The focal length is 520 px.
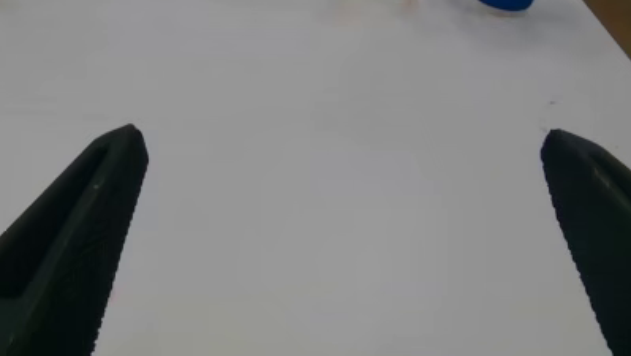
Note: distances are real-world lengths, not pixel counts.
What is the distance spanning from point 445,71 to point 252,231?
22.8cm

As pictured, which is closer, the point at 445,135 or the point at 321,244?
the point at 321,244

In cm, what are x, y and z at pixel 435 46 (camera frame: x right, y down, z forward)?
(10.5, -11.5, 44.7)

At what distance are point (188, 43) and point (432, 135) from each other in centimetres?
20.8

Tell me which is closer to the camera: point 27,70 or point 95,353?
point 95,353

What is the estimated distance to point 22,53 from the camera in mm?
380

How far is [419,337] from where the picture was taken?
0.247 m

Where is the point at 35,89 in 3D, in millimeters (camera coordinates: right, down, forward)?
(-195, -62, 351)

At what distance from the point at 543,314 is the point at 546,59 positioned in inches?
10.63

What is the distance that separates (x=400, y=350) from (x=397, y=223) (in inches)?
3.07

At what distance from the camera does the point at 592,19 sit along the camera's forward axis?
51.9cm

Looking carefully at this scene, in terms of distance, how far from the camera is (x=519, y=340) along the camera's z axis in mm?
251

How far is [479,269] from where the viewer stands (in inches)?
11.04

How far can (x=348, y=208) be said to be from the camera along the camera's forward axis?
30.2cm

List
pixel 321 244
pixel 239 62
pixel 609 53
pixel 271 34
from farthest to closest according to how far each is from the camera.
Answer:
1. pixel 609 53
2. pixel 271 34
3. pixel 239 62
4. pixel 321 244

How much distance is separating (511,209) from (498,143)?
0.064 meters

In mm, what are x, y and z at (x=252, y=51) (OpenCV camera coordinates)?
(-52, -103, 414)

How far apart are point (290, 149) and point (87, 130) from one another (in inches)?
5.17

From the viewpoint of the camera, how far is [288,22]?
45.3cm

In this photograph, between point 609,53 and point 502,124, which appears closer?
point 502,124

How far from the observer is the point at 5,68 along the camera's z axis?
365 millimetres

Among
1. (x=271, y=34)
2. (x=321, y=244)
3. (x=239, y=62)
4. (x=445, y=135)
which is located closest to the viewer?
(x=321, y=244)

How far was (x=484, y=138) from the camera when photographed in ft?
1.188
